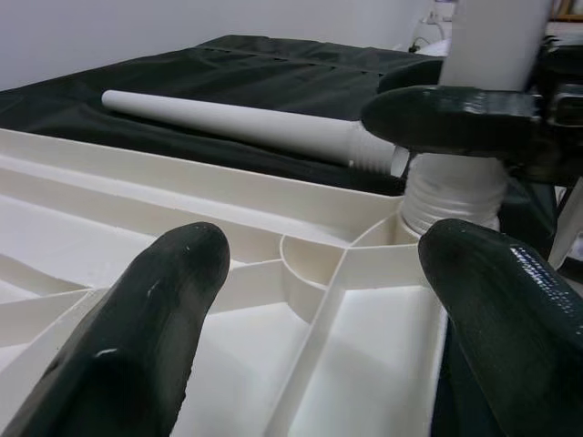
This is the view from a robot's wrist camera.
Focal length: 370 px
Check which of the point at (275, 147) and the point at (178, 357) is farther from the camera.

the point at (275, 147)

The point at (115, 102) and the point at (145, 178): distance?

roughly 213 mm

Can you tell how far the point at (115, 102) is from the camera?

roughly 435 mm

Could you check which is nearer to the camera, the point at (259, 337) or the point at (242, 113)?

the point at (259, 337)

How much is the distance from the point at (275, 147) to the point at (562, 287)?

roughly 270 mm

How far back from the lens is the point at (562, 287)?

roughly 63 mm

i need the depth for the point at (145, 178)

roughly 279 mm

